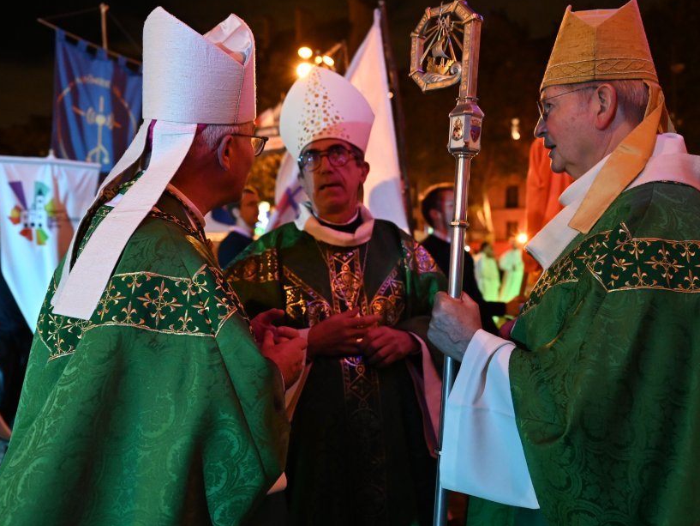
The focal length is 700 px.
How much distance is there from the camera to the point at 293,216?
617 centimetres

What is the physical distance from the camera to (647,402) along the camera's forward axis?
1882 millimetres

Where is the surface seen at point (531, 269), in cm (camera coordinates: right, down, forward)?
(233, 9, 928)

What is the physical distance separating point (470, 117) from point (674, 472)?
1193mm

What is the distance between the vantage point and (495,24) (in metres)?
27.2

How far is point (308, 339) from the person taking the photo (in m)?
2.89

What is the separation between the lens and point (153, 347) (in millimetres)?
1694

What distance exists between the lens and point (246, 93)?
84.6 inches

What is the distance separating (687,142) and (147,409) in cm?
2120

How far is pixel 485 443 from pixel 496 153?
85.4 feet

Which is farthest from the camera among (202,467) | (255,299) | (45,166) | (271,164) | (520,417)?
(271,164)

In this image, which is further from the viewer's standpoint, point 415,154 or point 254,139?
point 415,154

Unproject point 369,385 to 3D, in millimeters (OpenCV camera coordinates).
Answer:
(82, 529, 3061)

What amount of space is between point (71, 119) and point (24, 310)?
13.1ft

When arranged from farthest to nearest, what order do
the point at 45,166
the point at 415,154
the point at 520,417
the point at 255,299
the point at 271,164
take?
the point at 415,154
the point at 271,164
the point at 45,166
the point at 255,299
the point at 520,417

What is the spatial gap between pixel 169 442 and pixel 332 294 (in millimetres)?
1609

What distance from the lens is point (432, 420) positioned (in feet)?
10.1

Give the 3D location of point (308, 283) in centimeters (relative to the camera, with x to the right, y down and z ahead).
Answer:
(-19, 9, 320)

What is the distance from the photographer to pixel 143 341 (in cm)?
169

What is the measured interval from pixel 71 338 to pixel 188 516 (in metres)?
0.56

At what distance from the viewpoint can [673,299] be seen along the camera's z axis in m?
1.91

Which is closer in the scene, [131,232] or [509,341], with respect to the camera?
[131,232]
